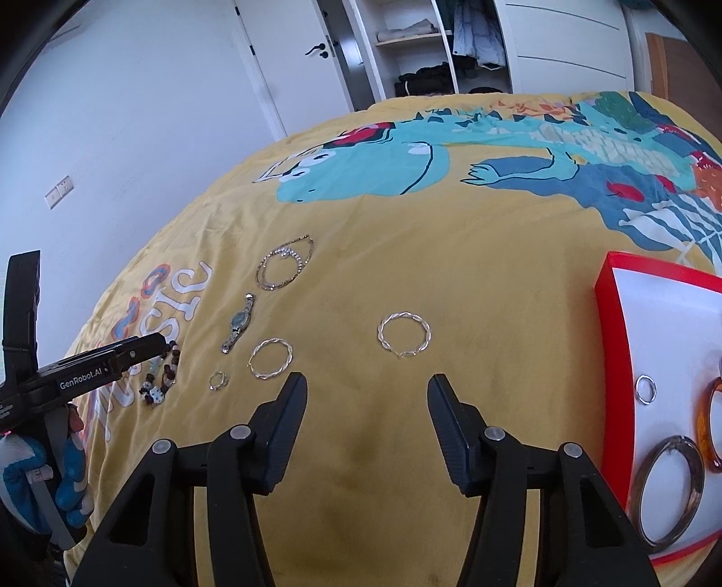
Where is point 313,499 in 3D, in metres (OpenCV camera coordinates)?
(-0.032, 0.112, 0.134)

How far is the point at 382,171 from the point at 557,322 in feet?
1.130

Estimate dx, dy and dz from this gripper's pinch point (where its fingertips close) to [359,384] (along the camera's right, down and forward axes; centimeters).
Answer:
(-0.6, 1.5, 5.2)

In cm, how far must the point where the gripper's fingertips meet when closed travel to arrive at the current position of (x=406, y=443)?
5.0

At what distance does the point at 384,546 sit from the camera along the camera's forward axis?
107mm

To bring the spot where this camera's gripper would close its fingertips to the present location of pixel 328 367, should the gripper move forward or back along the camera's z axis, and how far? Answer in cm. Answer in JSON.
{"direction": "forward", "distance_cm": 6.8}

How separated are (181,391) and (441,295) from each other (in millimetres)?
253

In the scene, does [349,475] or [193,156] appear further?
[193,156]

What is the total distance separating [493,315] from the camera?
0.184 metres

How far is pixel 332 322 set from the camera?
0.223 m

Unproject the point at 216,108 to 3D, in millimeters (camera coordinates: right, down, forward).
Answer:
(-1056, -1401, 1363)

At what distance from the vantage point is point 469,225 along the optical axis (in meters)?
0.252

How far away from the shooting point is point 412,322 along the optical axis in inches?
7.96

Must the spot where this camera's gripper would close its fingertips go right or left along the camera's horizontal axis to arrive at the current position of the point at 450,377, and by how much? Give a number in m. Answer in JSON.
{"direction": "right", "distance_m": 0.051}

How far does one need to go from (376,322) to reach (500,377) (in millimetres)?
100

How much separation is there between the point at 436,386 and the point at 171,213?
5.715ft

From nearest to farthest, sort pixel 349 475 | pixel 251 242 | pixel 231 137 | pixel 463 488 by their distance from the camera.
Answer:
pixel 463 488, pixel 349 475, pixel 251 242, pixel 231 137

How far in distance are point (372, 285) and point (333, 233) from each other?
10.3 cm

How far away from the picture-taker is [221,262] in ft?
1.148

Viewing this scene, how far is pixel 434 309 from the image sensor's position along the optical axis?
20.4 cm

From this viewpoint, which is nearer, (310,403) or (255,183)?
(310,403)

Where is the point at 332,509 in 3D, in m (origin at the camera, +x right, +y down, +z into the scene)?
(-0.020, 0.114, 0.128)

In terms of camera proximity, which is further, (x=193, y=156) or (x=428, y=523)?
(x=193, y=156)

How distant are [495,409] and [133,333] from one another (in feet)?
1.470

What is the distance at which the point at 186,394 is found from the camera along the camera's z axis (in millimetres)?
212

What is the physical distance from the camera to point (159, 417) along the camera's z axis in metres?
0.198

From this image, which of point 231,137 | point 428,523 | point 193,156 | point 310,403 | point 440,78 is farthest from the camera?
point 231,137
